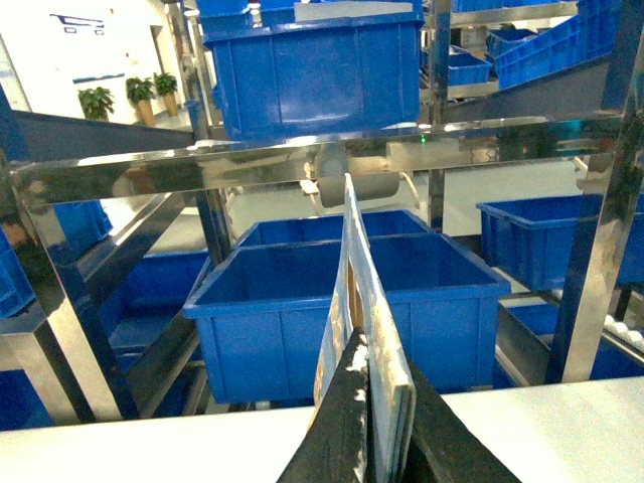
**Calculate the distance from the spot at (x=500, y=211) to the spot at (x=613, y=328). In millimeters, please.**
398 millimeters

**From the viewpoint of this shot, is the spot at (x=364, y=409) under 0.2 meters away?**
yes

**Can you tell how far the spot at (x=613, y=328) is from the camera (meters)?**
0.764 meters

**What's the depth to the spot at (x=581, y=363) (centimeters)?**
53.9 centimeters

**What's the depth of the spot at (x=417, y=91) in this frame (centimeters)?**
65.4 centimeters

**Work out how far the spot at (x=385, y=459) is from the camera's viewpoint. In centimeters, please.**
7.1 centimeters

